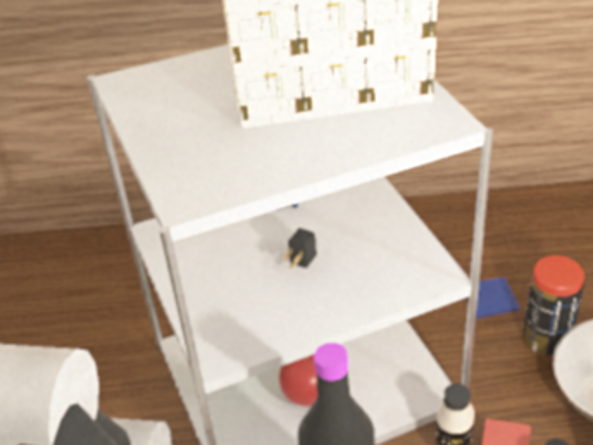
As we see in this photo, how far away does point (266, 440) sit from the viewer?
3.482ft

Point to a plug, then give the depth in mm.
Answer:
[302,249], 972 mm

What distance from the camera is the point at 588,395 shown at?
1.08m

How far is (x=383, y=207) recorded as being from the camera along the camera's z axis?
106.3 centimetres

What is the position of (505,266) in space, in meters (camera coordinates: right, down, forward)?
(0.312, 0.066, 1.282)

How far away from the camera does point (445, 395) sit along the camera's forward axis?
97.2 centimetres

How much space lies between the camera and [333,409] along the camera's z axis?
2.647 ft

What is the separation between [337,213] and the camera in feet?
3.48

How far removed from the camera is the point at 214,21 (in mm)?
1209

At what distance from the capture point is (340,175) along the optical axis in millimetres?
783

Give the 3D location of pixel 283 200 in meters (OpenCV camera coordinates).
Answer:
(-0.010, -0.019, 0.774)
